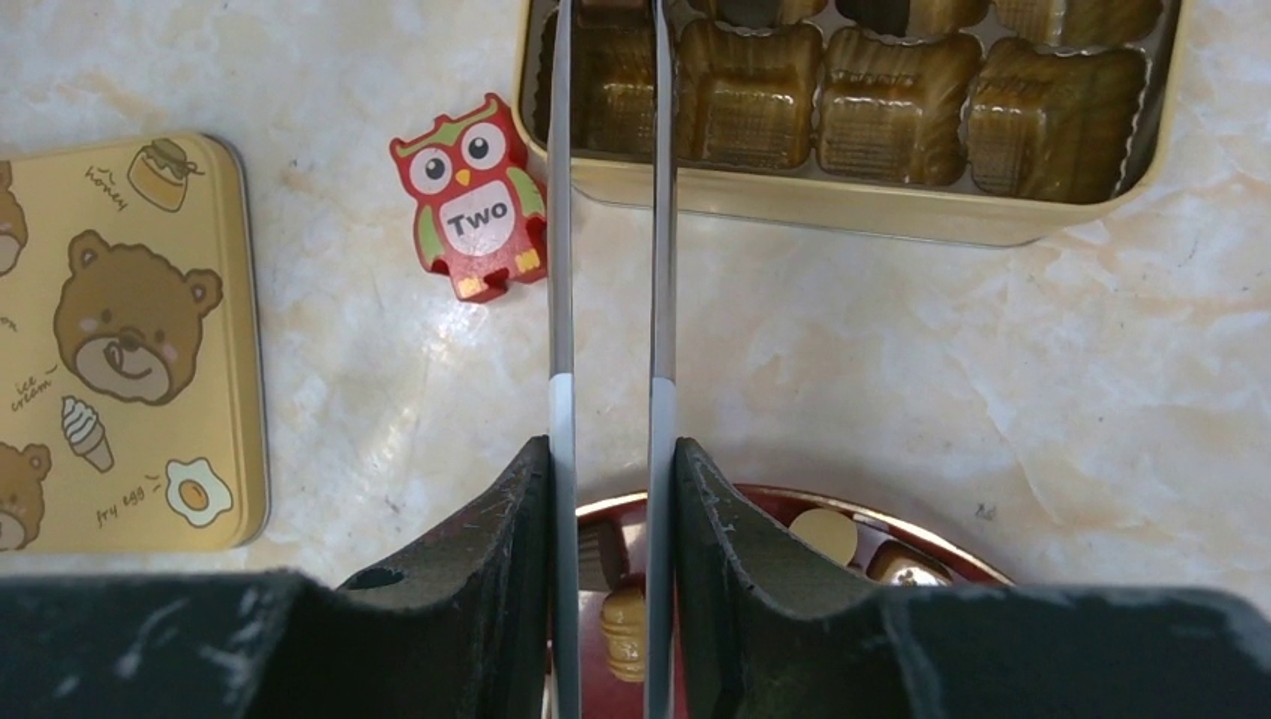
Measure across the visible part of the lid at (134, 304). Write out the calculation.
Physical size ~ 18.0 cm
Edge pixels: (134, 140), (134, 550)
Size in pixels = 550 - 140 = 410 px
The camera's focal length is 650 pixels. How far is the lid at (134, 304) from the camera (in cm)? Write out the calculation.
Depth = focal length * physical size / size in pixels = 650 * 18.0 / 410 = 28.5 cm
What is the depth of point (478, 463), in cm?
26.7
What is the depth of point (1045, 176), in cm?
20.8
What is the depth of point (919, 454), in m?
0.235
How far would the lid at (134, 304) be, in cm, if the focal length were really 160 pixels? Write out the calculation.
Depth = focal length * physical size / size in pixels = 160 * 18.0 / 410 = 7.0 cm
